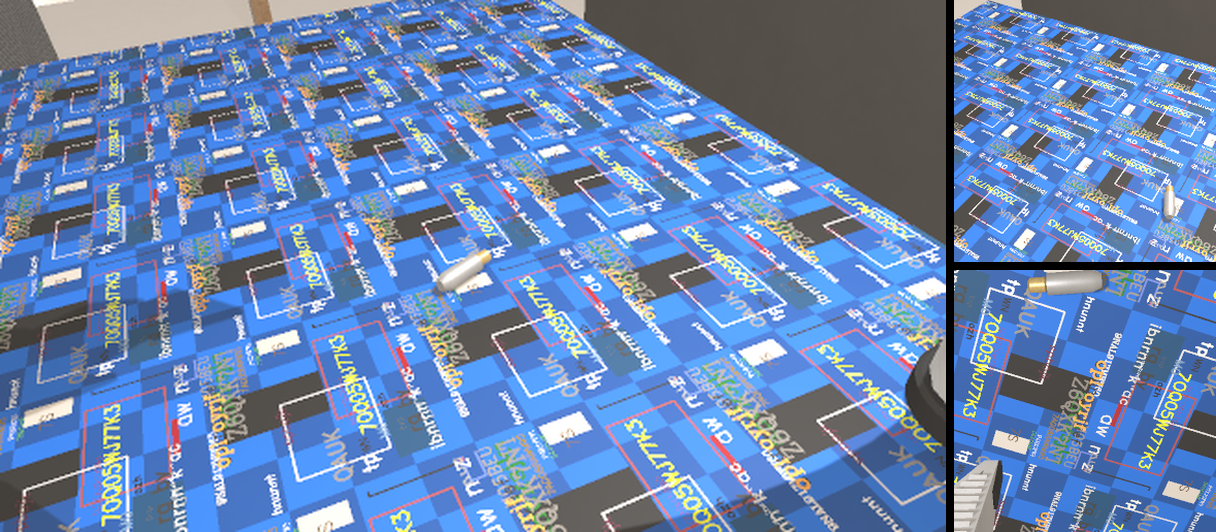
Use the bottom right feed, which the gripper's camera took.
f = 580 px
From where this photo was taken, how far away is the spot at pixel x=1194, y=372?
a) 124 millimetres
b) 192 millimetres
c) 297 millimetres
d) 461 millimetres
d) 461 millimetres
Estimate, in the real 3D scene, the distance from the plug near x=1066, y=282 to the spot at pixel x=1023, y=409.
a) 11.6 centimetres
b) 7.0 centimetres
a) 11.6 centimetres
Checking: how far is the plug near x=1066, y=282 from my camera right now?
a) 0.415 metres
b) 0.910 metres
a) 0.415 metres
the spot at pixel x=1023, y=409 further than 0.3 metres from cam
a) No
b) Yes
b) Yes
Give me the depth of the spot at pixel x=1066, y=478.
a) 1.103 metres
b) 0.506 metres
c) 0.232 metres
b) 0.506 metres
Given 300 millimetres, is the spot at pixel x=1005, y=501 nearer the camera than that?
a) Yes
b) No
b) No
